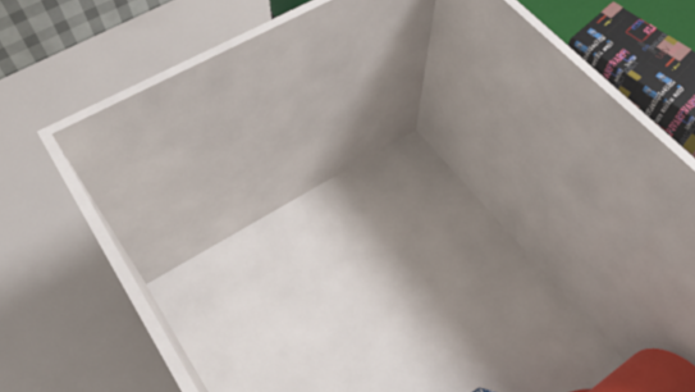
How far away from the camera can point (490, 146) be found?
558 millimetres

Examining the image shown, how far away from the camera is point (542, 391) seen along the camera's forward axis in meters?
0.534

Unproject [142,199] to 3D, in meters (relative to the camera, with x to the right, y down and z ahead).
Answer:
(-0.146, 0.002, 0.489)

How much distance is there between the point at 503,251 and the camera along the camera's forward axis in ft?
1.955

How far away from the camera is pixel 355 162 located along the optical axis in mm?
638

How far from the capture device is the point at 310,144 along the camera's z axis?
22.33 inches

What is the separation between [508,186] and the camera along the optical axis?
1.855 ft

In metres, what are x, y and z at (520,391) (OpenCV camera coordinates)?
(0.136, 0.153, 0.534)

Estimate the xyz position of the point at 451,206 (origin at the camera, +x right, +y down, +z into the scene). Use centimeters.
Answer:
(9.4, 1.0, 61.9)

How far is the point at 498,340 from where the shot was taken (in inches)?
21.86

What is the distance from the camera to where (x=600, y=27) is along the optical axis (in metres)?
0.457

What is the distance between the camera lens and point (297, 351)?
55.0 centimetres
